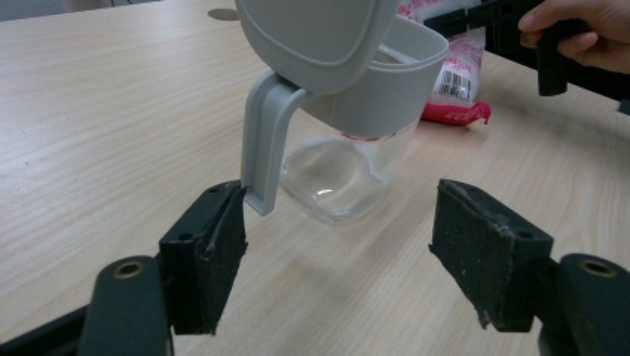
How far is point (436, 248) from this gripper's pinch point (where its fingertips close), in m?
0.034

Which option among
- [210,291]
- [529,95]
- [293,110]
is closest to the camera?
[210,291]

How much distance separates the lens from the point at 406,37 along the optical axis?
181 millimetres

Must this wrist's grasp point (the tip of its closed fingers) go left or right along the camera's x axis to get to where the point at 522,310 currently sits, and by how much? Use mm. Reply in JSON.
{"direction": "right", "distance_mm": 35}

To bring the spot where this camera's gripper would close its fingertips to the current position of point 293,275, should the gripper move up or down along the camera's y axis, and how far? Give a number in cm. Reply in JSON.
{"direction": "down", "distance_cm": 4.5}

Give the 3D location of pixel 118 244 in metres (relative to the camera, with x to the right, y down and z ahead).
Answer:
(-0.104, 0.036, 0.170)

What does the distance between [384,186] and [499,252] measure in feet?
0.526

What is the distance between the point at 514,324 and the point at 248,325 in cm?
11.1

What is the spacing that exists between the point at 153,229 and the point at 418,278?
0.151 m

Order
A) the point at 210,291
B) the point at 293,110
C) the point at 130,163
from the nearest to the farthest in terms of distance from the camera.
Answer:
the point at 210,291
the point at 293,110
the point at 130,163

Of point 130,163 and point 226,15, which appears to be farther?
point 226,15

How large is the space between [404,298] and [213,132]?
0.584 feet

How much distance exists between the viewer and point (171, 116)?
255mm

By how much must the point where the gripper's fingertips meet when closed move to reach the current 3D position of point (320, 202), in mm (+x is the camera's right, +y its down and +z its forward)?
(-6, 10, 97)

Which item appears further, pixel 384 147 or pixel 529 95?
pixel 529 95

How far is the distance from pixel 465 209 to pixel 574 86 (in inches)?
19.29

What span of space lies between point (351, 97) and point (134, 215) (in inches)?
5.49

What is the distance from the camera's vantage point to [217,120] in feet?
0.850

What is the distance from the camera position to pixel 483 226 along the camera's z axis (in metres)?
0.077

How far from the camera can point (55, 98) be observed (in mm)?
249

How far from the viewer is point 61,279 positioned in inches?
5.98

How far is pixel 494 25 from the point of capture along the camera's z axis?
310 millimetres

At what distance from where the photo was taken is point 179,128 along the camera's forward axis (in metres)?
0.246

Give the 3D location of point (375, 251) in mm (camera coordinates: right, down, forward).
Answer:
(36, 44, 188)

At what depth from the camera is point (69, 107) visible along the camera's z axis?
243mm

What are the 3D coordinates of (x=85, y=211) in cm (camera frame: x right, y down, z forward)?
(-12.9, 1.9, 18.1)

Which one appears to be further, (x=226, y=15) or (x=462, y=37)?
(x=226, y=15)
